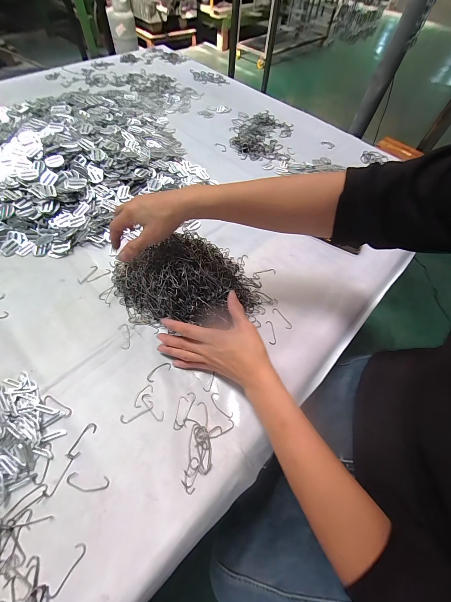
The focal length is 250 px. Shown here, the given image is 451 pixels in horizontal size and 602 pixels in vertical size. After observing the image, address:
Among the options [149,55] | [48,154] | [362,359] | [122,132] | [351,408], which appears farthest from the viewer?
[149,55]

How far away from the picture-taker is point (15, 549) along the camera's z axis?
0.26m

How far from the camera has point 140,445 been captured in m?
0.31

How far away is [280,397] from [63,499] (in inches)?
10.68

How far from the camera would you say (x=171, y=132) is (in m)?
0.68

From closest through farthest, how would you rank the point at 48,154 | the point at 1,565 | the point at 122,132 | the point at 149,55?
the point at 1,565 → the point at 48,154 → the point at 122,132 → the point at 149,55

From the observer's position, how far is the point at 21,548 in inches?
10.15

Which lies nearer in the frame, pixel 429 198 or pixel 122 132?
pixel 429 198

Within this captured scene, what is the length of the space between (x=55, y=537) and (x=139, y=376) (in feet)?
0.59

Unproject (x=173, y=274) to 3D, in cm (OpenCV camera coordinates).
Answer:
(-7.6, -3.8, 36.1)

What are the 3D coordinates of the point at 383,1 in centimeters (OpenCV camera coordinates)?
(66.5, -126.3, 104.5)

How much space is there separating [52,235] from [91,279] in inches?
4.93

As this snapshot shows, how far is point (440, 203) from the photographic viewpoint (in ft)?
0.69

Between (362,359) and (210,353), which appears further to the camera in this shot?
(362,359)

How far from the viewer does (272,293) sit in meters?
0.44

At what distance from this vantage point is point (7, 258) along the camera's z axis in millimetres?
441

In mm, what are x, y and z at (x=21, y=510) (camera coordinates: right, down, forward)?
(-225, 230, 273)

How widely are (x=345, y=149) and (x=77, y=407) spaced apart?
87.0 centimetres

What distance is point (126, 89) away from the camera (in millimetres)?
801

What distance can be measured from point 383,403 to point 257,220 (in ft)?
0.96

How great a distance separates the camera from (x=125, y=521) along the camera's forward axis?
0.894ft

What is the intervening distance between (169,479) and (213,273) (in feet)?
0.89
